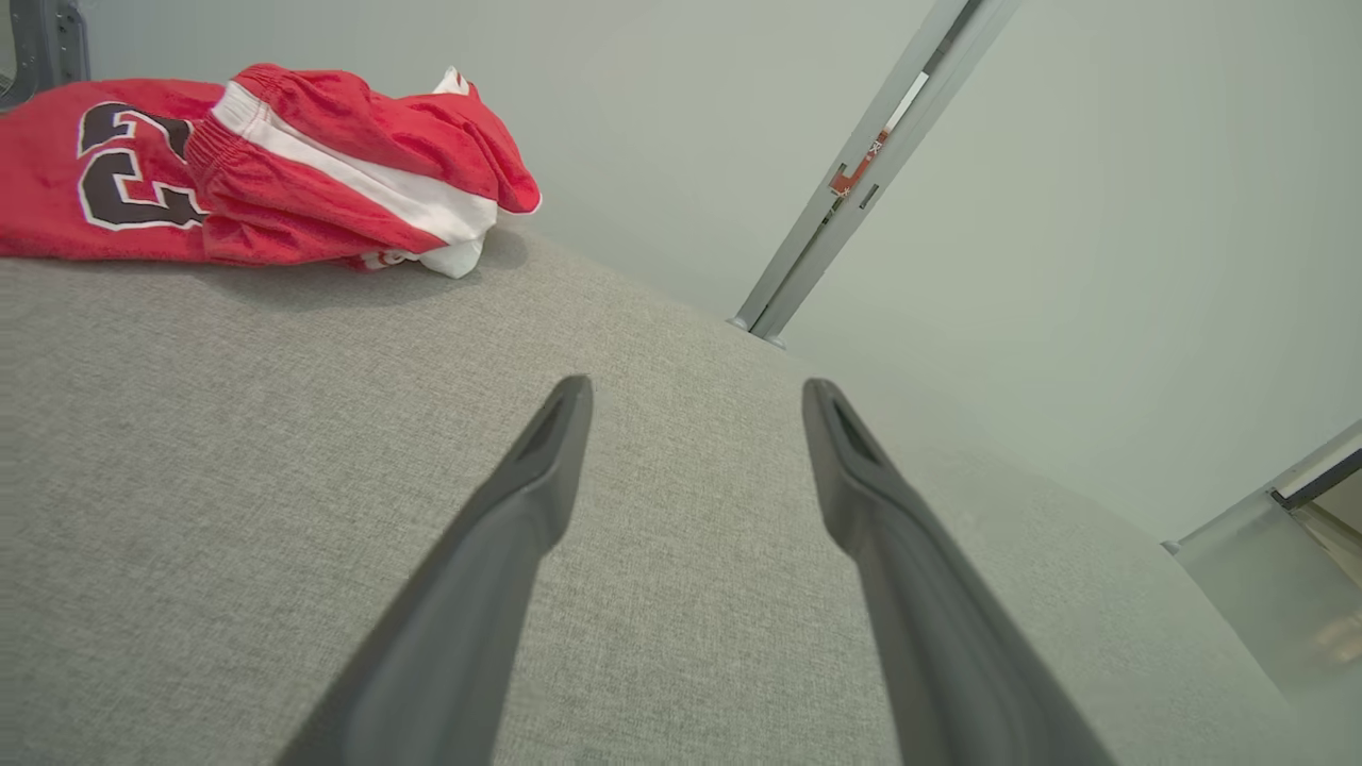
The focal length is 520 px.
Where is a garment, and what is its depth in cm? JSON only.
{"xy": [246, 159], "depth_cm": 21.5}
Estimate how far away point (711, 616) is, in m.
0.231
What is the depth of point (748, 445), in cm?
33.2
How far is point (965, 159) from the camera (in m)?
0.653
